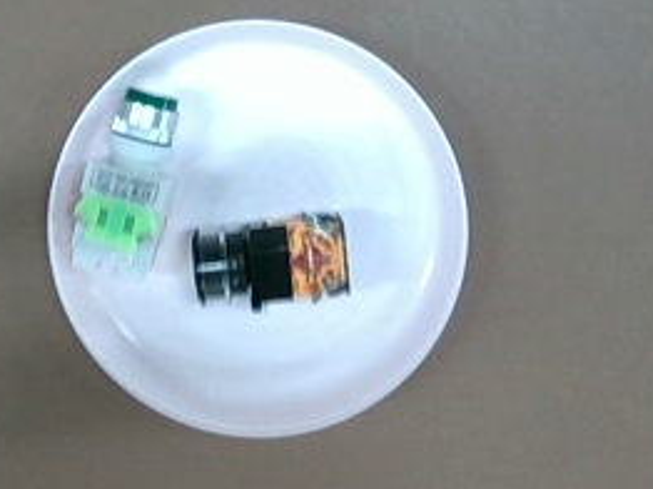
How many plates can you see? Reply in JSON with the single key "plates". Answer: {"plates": 1}
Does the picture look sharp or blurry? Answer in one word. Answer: Blurry
Give the depth of the switch located at x=272, y=263 relative to the camera. Measure in cm. Reply in plain English. Answer: The range from the camera to the switch located at x=272, y=263 is 41.6 cm.
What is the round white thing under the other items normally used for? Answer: It is a plate, normally used for serving or holding food.
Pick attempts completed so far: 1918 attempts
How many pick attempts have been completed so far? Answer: So far, 1918 pick attempts have been completed.
